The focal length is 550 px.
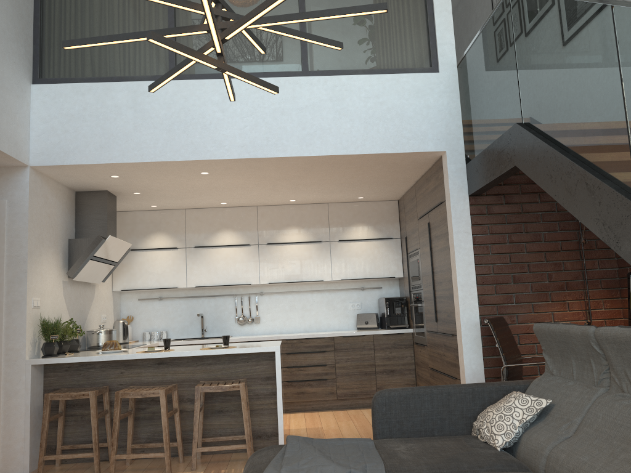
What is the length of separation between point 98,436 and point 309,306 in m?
3.17

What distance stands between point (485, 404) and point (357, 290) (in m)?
3.79

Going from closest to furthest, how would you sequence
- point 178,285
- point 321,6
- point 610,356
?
point 610,356
point 321,6
point 178,285

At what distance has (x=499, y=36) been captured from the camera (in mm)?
3909

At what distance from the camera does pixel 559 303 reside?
4.50 meters

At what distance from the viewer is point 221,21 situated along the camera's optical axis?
195 cm

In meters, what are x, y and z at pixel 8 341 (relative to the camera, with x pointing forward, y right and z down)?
(4.27, -2.40, 0.82)

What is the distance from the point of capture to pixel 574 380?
2768mm

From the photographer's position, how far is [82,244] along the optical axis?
518 centimetres

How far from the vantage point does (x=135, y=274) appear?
6431mm

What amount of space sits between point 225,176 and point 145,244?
6.30 ft

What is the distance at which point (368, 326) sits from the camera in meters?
6.58

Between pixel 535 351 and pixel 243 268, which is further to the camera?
pixel 243 268

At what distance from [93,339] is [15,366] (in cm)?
113

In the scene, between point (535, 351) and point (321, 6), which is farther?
point (321, 6)

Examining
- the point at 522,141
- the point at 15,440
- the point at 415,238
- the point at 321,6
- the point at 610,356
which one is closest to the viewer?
the point at 610,356

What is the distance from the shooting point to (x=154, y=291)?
6728 mm

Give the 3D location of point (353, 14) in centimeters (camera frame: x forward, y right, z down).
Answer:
(190, 13, -77)

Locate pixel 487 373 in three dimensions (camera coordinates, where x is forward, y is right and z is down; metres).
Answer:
(4.40, 1.38, 1.10)

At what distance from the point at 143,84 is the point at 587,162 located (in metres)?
3.47

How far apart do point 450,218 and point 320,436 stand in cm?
224

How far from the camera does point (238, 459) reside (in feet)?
13.9

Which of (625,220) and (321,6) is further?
(321,6)
